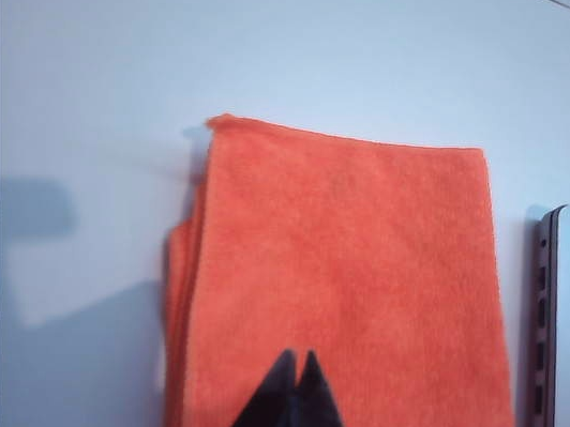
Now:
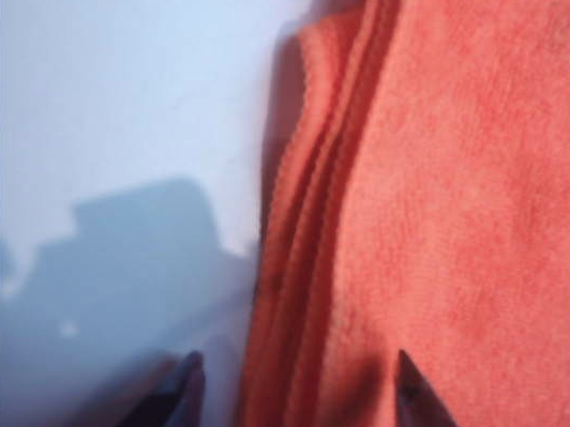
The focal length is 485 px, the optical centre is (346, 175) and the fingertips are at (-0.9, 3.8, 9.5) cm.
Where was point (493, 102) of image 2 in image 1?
[301, 235]
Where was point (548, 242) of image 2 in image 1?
[367, 313]
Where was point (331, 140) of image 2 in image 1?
[187, 282]
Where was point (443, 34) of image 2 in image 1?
[244, 210]
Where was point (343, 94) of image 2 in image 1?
[189, 256]
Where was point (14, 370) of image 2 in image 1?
out of view
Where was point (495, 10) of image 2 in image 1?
[281, 188]
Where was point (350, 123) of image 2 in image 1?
[193, 270]
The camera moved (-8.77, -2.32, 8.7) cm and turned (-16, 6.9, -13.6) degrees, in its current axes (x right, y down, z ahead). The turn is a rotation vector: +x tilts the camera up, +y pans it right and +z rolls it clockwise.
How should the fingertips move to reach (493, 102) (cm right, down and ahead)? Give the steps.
Same point in image 1: (301, 235)
Lens distortion: small
With the camera's turn undone = (301, 235) rotated by (16, -6.9, 13.6) degrees = (244, 80)
Disparity in x = 244 − 493 = -249 px
Pixels from centre = 244 − 346 = -102 px
Depth = (focal length × move right − pixels from centre × move ahead) ÷ disparity = (485 × (-8.77) − (-102) × 8.7) ÷ (-249) = (-4253.45 − (-887.4)) ÷ (-249) = -3366.05 ÷ (-249) = 13.5 cm
Right of the camera = (x − centre x) × depth ÷ focal length = (493 − 346) × 13.5 ÷ 485 = 4.1 cm
Down from the camera = (y − centre y) × depth ÷ focal length = (102 − 175) × 13.5 ÷ 485 = -2.0 cm
From the fingertips = (right, down, depth) − fingertips = (4.1, -2.0, 13.5) − (-0.9, 3.8, 9.5) = (5.0, -5.8, 4.0) cm
Would the fingertips close on that exact spot? no
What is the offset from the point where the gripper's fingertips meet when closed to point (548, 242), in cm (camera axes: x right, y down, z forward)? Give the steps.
Same point in image 1: (367, 313)
Lens distortion: small
With the camera's turn undone = (367, 313) rotated by (16, -6.9, 13.6) degrees = (293, 170)
Disparity in x = 293 − 548 = -255 px
Pixels from centre = 293 − 346 = -53 px
Depth = (focal length × move right − pixels from centre × move ahead) ÷ disparity = (485 × (-8.77) − (-53) × 8.7) ÷ (-255) = (-4253.45 − (-461.1)) ÷ (-255) = -3792.35 ÷ (-255) = 14.9 cm
Right of the camera = (x − centre x) × depth ÷ focal length = (548 − 346) × 14.9 ÷ 485 = 6.2 cm
Down from the camera = (y − centre y) × depth ÷ focal length = (242 − 175) × 14.9 ÷ 485 = 2.1 cm
From the fingertips = (right, down, depth) − fingertips = (6.2, 2.1, 14.9) − (-0.9, 3.8, 9.5) = (7.1, -1.7, 5.4) cm
Would the fingertips close on that exact spot? no
